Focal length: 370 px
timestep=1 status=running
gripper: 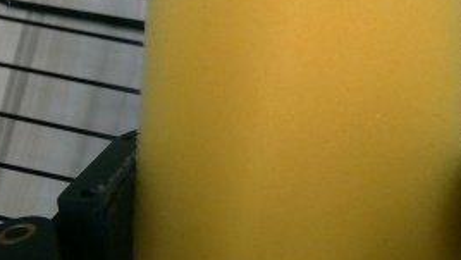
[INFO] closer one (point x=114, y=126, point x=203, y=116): point x=203, y=116
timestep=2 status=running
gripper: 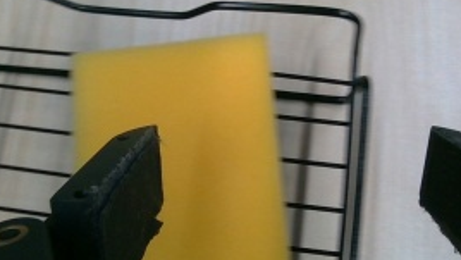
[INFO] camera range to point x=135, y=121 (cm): 12.8
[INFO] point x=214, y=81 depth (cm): 12.6
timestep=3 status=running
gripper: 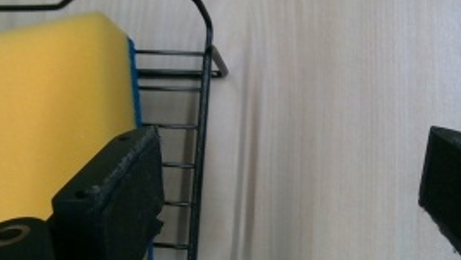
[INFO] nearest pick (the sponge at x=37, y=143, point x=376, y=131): sponge at x=37, y=143
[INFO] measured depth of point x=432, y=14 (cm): 19.3
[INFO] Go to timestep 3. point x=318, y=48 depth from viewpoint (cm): 20.2
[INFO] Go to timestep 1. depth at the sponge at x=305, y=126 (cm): 6.9
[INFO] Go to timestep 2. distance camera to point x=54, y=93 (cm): 20.3
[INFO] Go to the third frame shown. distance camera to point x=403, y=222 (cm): 18.0
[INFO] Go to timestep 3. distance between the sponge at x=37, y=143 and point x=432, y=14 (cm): 20.1
